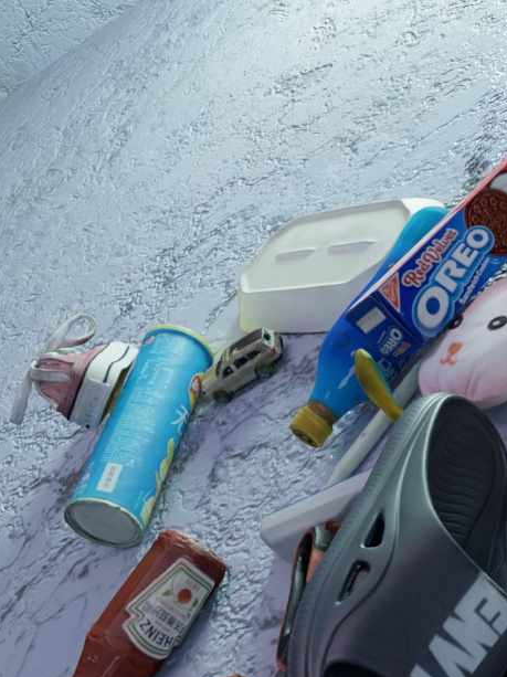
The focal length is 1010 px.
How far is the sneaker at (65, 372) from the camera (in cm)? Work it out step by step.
Edge pixels: (85, 313), (14, 424)
Real size parallel to the image plane ≈ 12.8 cm
Size in pixels = √((85 - 14)² + (424 - 313)²) = 132 px
Depth = focal length × real size / size in pixels = 1010 × 12.8 / 132 = 97.9 cm
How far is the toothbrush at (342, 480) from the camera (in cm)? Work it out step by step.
Edge pixels: (418, 383), (262, 541)
Real size parallel to the image plane ≈ 16.6 cm
Size in pixels = √((418 - 262)² + (541 - 383)²) = 222 px
Depth = focal length × real size / size in pixels = 1010 × 16.6 / 222 = 75.5 cm
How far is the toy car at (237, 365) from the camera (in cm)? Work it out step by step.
Edge pixels: (202, 390), (282, 340)
Real size parallel to the image plane ≈ 8.8 cm
Size in pixels = √((282 - 202)² + (390 - 340)²) = 94 px
Depth = focal length × real size / size in pixels = 1010 × 8.8 / 94 = 94.6 cm
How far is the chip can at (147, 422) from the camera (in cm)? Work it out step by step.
Edge pixels: (191, 330), (95, 541)
Real size parallel to the image plane ≈ 21.2 cm
Size in pixels = √((191 - 95)² + (541 - 330)²) = 232 px
Depth = focal length × real size / size in pixels = 1010 × 21.2 / 232 = 92.3 cm
